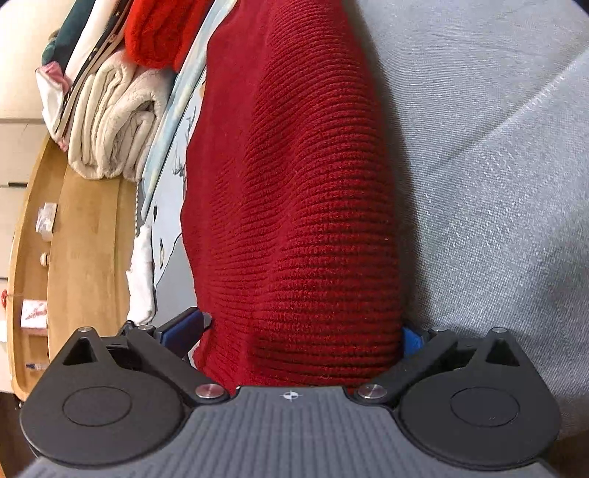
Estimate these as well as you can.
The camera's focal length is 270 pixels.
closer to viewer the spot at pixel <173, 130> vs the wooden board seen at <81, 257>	the spot at pixel <173, 130>
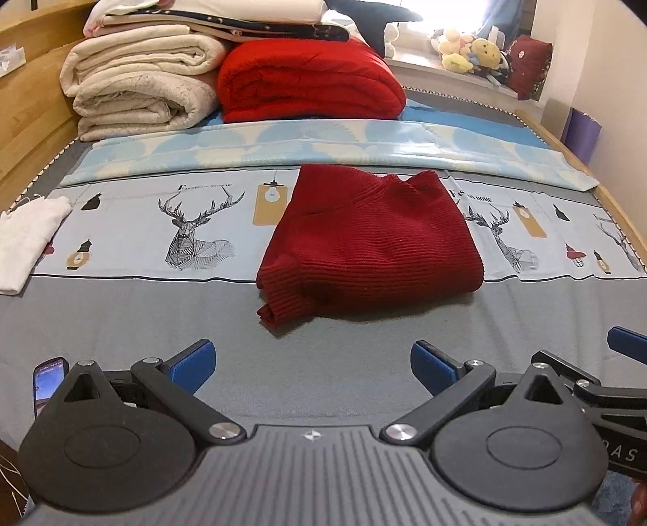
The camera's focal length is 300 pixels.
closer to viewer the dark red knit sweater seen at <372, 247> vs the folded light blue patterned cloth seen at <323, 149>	the dark red knit sweater
